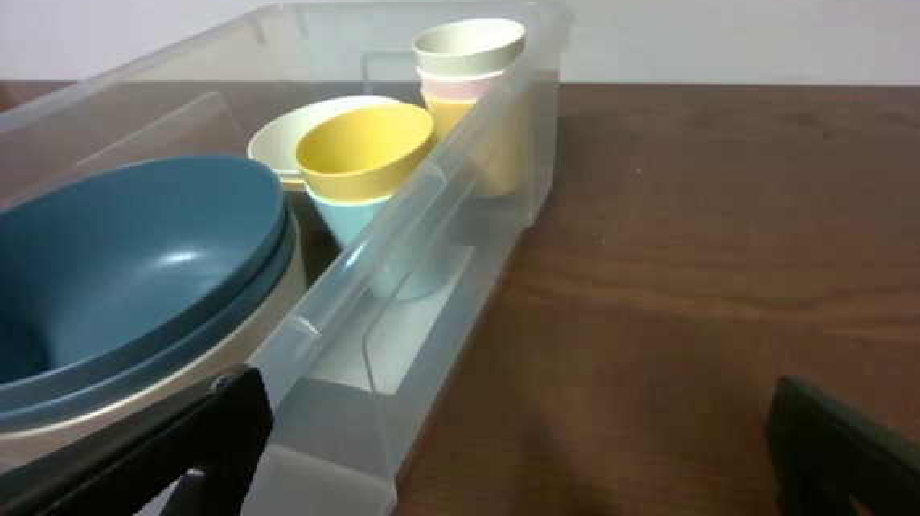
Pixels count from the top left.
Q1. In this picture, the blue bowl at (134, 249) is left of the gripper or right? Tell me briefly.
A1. Left.

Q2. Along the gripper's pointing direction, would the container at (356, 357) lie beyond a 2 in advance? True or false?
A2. true

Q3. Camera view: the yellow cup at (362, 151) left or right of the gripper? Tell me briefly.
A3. Left, that's it.

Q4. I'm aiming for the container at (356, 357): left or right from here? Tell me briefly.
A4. Confirmed: left.

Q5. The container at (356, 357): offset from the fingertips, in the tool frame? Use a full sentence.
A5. Move 1.9 in to the left, 1.4 in down and 2.4 in forward.

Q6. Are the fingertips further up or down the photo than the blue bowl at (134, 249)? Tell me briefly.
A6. In the photo, the fingertips appear further down.

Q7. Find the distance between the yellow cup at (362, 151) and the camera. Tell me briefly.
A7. The yellow cup at (362, 151) sits about 11.8 in away.

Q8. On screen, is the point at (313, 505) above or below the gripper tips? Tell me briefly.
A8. In the camera image, the point at (313, 505) is below the gripper tips.

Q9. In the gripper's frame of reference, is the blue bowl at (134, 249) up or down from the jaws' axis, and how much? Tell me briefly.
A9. Shift 2.8 in down.

